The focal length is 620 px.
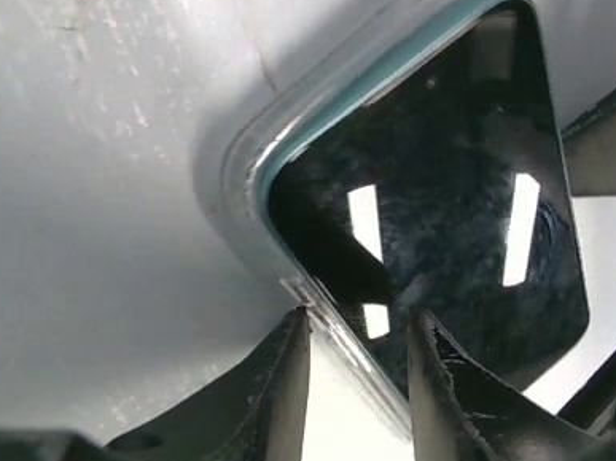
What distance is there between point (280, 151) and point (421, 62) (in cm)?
3.2

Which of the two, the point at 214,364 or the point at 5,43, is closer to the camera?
the point at 5,43

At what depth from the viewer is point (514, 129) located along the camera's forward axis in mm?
140

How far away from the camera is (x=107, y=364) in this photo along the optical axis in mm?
124

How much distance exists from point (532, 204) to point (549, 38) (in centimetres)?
5.4

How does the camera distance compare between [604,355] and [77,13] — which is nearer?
[77,13]

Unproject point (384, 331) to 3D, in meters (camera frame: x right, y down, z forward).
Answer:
(0.018, 0.024, 0.144)

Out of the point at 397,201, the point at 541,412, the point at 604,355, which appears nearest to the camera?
the point at 541,412

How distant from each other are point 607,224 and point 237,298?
176 mm

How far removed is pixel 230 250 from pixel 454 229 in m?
0.051

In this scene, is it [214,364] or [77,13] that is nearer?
[77,13]

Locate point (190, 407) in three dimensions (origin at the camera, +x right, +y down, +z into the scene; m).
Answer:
(-0.017, 0.025, 0.089)

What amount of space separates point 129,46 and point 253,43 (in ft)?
0.077

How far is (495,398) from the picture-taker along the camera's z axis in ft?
0.288

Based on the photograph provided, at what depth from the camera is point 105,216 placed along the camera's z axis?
0.112m

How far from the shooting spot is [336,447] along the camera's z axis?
0.183 meters

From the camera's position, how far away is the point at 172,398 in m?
0.137

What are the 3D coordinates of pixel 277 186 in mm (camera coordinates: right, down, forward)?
(-5, -8, 115)

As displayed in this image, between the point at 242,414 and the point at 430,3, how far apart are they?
3.48 inches

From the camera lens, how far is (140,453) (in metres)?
0.074

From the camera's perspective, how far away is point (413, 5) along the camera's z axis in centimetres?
12.9

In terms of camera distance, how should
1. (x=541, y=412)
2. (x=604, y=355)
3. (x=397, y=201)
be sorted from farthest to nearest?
(x=604, y=355)
(x=397, y=201)
(x=541, y=412)

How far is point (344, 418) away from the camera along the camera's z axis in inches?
7.10
